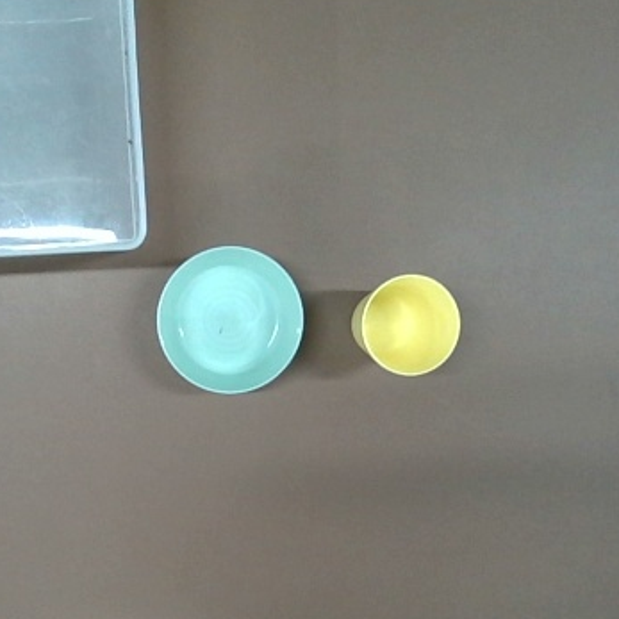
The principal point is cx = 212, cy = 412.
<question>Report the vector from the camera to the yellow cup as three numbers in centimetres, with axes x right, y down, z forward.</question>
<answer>(16.8, -7.7, 59.6)</answer>
